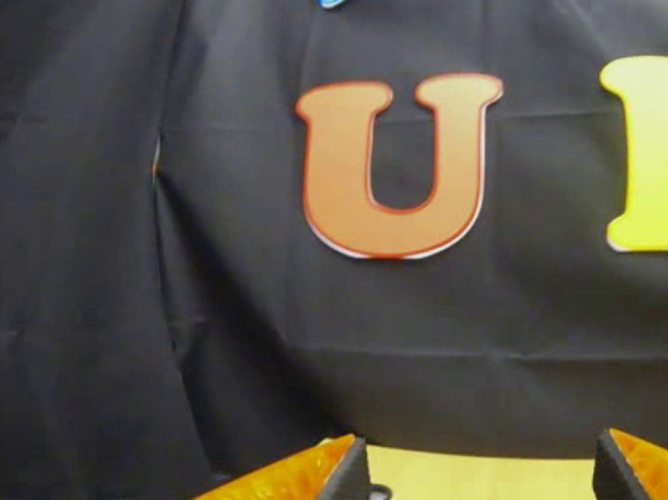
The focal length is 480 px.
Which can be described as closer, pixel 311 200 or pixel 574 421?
pixel 574 421

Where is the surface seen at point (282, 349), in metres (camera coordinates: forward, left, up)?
(0.725, 0.087, -0.174)

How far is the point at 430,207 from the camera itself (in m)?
0.63

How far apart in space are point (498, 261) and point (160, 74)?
2.222 feet

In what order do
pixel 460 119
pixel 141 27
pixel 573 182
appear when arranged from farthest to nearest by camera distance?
pixel 141 27, pixel 460 119, pixel 573 182

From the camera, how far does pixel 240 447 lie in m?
0.77

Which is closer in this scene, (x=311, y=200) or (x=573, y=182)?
(x=573, y=182)

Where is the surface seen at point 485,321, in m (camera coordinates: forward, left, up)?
(0.593, -0.197, -0.110)

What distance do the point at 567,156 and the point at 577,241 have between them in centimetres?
12.9

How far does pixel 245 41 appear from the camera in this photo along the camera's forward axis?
0.75 m

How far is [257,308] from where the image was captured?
728 millimetres

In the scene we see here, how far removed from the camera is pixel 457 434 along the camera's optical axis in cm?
62.2

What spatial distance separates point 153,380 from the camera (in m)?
0.71

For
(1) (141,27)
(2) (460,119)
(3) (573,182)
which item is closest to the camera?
(3) (573,182)

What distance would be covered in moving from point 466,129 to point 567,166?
150mm

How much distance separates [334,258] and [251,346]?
8.82 inches

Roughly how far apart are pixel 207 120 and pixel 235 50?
0.15m

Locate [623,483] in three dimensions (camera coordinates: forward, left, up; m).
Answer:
(0.092, -0.070, -0.072)

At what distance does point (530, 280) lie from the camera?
1.850 ft

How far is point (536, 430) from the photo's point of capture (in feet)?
1.86

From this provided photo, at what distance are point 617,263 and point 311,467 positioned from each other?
0.53 metres

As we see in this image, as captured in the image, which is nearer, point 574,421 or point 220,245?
point 574,421

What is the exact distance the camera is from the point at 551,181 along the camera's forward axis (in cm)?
54.8
